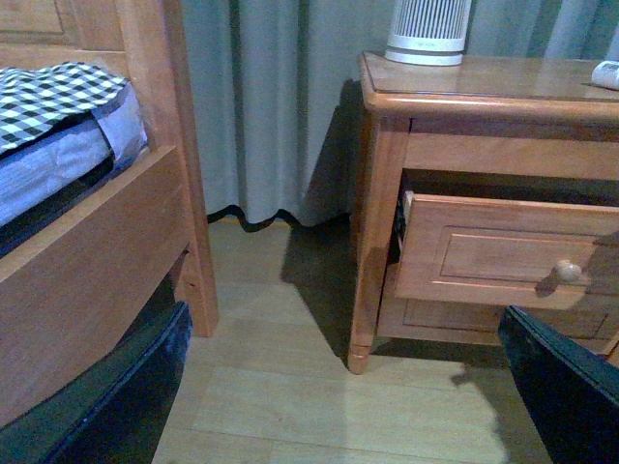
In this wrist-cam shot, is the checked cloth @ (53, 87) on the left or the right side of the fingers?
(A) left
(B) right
A

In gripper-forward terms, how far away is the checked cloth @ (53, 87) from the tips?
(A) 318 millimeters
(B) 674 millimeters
A

